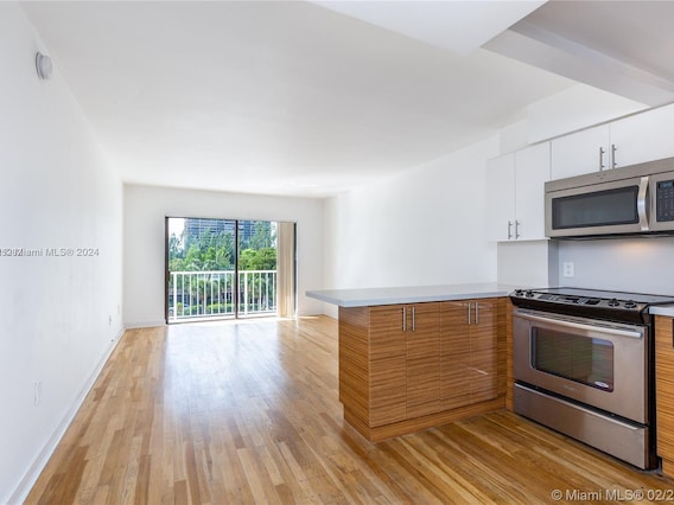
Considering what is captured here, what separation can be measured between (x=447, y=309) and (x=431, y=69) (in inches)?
64.6

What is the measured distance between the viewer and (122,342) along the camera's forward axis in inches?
199

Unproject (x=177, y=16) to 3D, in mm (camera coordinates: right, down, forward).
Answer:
(-811, -1198, 1817)

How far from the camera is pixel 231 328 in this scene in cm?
604

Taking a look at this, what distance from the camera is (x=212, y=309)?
22.7 feet

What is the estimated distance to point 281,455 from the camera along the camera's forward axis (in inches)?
85.7

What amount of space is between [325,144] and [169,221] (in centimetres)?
381

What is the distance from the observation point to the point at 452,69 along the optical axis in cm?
242

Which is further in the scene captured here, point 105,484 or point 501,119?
point 501,119

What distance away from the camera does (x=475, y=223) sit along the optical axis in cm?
396

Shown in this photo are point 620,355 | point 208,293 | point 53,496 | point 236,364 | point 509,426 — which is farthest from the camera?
point 208,293

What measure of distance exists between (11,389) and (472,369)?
2.77m

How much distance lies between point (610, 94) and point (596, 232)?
95 cm

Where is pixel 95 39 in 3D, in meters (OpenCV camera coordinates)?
(-1.37, -1.21, 2.02)

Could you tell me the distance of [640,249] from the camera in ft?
8.55

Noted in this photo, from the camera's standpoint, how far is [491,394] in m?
2.83

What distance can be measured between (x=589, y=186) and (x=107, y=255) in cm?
492

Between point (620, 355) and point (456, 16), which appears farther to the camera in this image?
point (620, 355)

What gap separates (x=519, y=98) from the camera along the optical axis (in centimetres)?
289

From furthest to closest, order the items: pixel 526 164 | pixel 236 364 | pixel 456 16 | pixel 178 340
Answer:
pixel 178 340 > pixel 236 364 > pixel 526 164 > pixel 456 16

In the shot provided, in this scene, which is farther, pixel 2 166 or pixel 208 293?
pixel 208 293

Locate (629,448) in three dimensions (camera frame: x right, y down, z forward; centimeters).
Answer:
(164, 110, 209)

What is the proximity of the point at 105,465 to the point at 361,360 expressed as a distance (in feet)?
5.31
